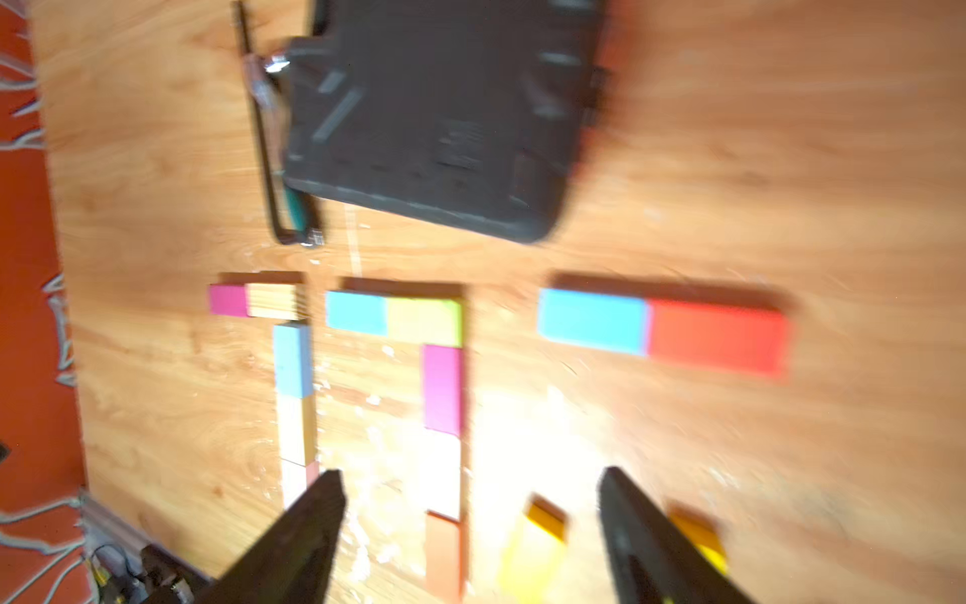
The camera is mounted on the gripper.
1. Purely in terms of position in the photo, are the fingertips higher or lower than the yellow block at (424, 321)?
The fingertips are lower in the photo.
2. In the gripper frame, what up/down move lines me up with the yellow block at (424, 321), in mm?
The gripper should go 37 mm down.
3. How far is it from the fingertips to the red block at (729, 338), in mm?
The red block at (729, 338) is 154 mm away.
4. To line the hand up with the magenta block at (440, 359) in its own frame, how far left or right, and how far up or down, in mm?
You'd move 25 mm left and 58 mm down.
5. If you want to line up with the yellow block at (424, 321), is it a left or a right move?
The yellow block at (424, 321)? left.
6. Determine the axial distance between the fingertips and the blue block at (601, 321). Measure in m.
I'd say 0.107 m.
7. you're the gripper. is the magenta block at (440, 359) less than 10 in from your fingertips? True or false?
True.
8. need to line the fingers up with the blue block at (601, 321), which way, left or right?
My answer: right.
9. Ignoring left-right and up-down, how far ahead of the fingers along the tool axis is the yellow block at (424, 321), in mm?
The yellow block at (424, 321): 148 mm.
